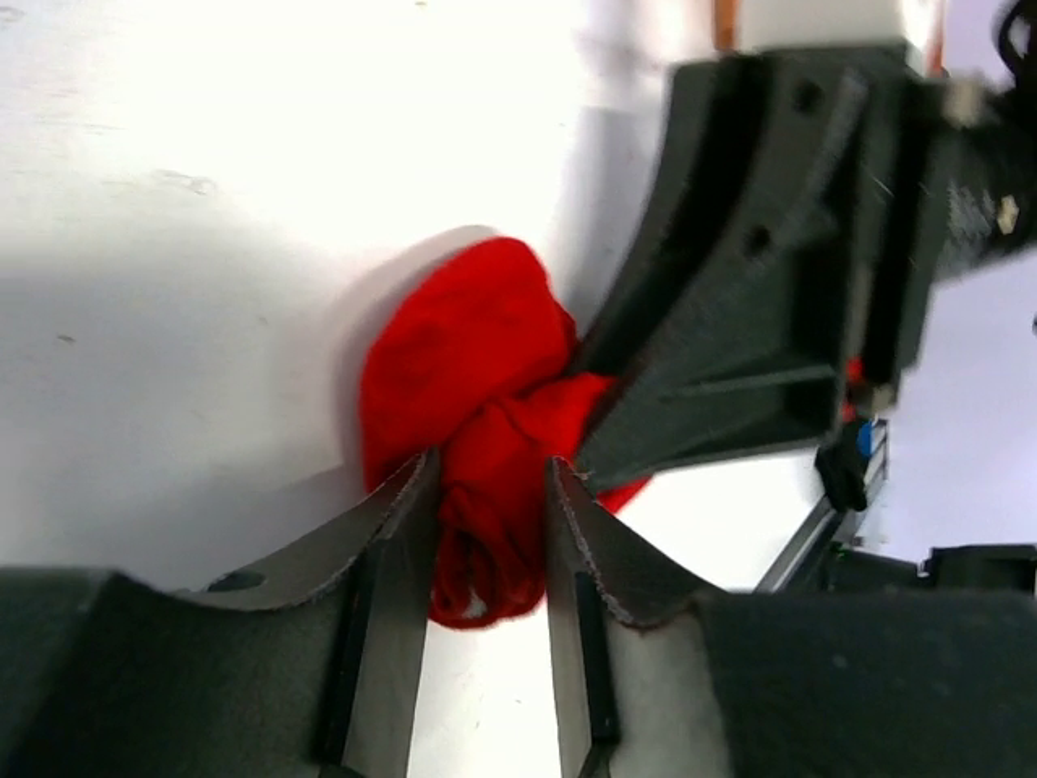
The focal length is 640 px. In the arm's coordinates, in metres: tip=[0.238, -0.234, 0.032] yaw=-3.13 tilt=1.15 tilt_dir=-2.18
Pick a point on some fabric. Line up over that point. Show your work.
Fabric: at (486, 470)
Going straight down, the gripper lands at: (478, 466)
Error right in the image ≈ 0.001 m
Error up in the image ≈ -0.001 m
Image right, in the arm's axes = (cos(yaw), sin(yaw)) = (cos(-3.13), sin(-3.13)) = (-1.000, -0.012)
Image up, in the arm's axes = (-sin(yaw), cos(yaw)) = (0.012, -1.000)
Move = error right * image right + error up * image up = 0.001 * (-1.000, -0.012) + (-0.001) * (0.012, -1.000) = (-0.001, 0.001) m
Goal = tip + move = (0.238, -0.234) + (-0.001, 0.001) = (0.237, -0.233) m
Length of the move = sqrt((-0.001)^2 + 0.001^2) = 0.001 m
Lined up before moving (within 0.02 m)? 0.001 < 0.02, so yes
